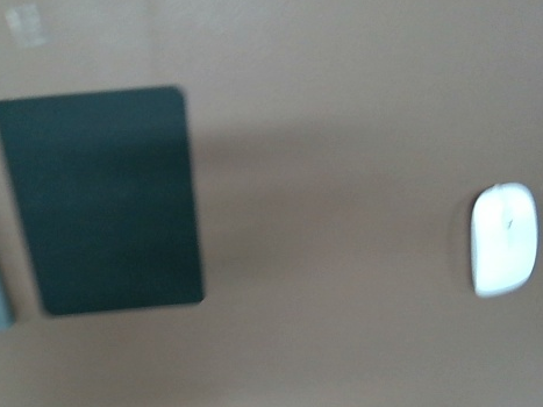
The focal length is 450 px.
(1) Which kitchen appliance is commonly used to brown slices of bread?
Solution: A toaster
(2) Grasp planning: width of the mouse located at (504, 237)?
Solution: 0.068 m
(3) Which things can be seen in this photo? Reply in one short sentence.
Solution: A computer mouse, a dark rectangular mat, a small pale patch and the edge of a greyish object are on a brownish surface.
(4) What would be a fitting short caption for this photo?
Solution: Desk accessories on a plain surface
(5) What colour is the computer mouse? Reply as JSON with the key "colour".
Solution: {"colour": "white"}
